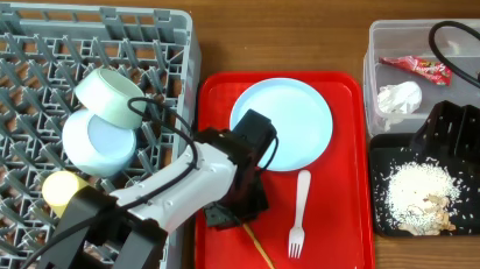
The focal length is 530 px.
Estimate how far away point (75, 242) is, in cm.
47.3
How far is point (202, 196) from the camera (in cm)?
58.2
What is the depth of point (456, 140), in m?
0.61
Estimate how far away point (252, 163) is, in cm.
65.9
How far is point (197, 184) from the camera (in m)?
0.56
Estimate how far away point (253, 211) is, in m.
0.81
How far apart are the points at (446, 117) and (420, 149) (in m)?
0.05
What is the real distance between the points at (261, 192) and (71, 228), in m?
0.39
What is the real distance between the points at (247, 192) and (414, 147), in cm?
23.7
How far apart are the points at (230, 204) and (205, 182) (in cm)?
19.7
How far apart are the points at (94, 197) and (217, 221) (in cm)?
34.5
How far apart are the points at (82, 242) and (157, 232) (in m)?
0.07
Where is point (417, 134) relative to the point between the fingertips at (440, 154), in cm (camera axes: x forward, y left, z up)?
-3.3, 4.2, 2.3
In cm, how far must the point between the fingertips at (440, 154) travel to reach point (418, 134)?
5.8
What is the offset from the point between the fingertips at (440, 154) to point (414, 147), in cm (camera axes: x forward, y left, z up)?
-3.5, 4.7, 0.6
